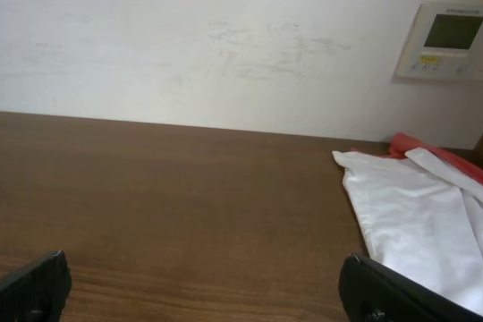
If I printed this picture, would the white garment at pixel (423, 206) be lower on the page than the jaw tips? No.
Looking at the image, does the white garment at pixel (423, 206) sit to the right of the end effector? Yes.
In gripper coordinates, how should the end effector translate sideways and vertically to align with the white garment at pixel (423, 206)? 307 mm right / 157 mm down.
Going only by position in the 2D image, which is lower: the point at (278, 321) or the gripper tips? The point at (278, 321).
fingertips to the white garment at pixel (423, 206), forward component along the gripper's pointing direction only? Roughly 273 mm.
